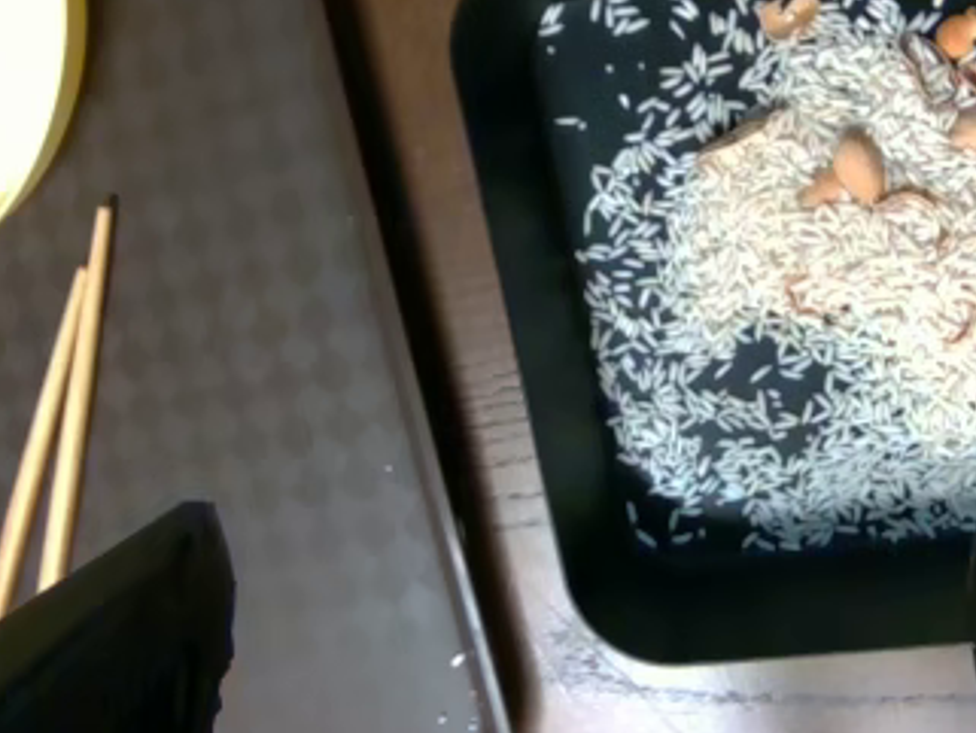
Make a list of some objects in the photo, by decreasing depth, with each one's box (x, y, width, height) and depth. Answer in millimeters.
1. wooden chopstick: [36, 204, 76, 386], 338 mm
2. brown nut shell: [830, 128, 55, 79], 262 mm

